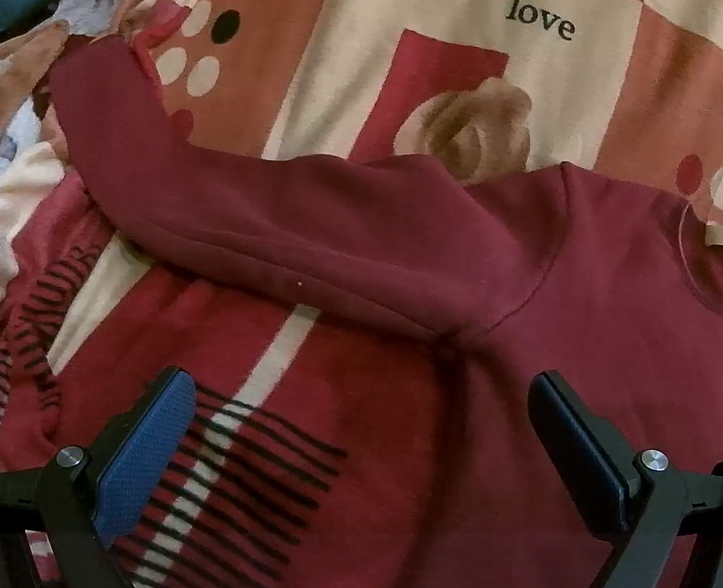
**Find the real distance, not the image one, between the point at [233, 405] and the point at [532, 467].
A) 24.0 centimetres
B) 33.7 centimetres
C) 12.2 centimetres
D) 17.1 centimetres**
C) 12.2 centimetres

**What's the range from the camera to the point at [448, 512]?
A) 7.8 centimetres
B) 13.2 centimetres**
B) 13.2 centimetres

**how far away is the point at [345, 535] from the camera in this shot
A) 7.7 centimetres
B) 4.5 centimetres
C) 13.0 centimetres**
C) 13.0 centimetres

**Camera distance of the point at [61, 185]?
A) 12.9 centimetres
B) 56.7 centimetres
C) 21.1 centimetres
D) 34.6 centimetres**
C) 21.1 centimetres

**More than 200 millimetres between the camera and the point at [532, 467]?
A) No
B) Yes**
A) No

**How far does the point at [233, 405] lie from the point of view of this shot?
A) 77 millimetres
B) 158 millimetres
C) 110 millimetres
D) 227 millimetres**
B) 158 millimetres

